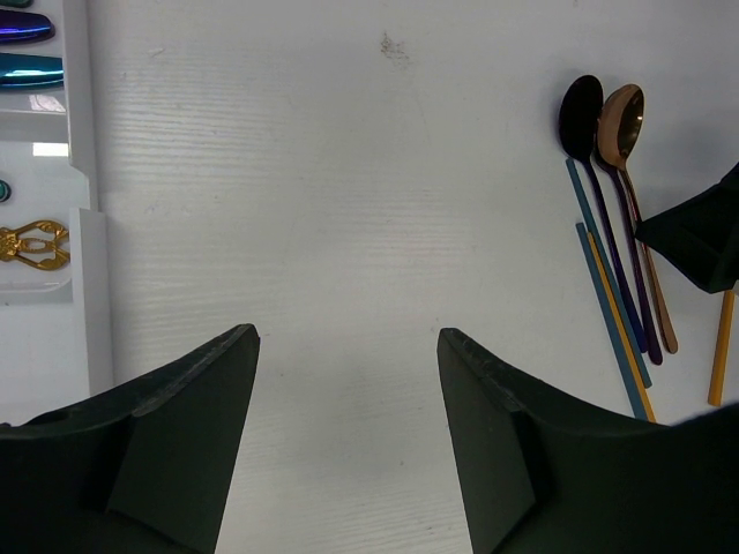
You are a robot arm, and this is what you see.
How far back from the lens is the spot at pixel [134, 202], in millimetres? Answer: 241
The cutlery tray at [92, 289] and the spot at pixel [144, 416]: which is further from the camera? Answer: cutlery tray at [92, 289]
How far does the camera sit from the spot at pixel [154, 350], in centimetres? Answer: 25.0
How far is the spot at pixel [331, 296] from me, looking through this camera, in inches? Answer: 10.8
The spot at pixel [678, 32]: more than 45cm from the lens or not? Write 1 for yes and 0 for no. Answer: 0
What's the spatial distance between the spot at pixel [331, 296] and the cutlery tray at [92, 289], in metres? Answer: 0.126
